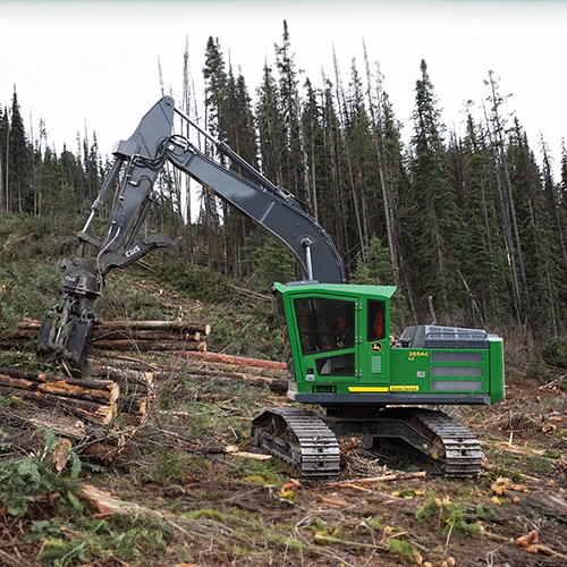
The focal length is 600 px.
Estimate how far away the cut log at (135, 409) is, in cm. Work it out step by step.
Edge pixels: (119, 407), (148, 407)
Physical span ≈ 33.9 cm
Span in the image = 148 − 119 = 29 px
Depth = focal length × physical span ÷ span in the image = 600 × 33.9 ÷ 29 = 701.4 cm
